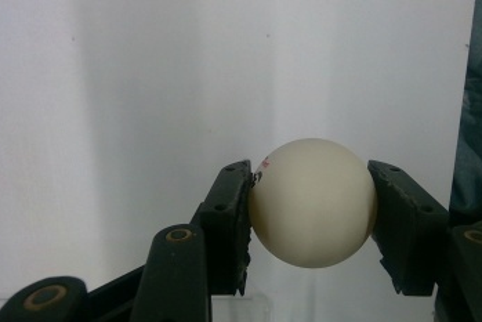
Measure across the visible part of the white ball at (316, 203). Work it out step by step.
Actual size: about 3.5 cm
Edge pixels: (249, 203), (376, 203)
Apparent size = 376 - 249 = 127 px
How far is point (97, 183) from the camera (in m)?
0.222
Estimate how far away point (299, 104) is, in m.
0.207
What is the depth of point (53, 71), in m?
0.204
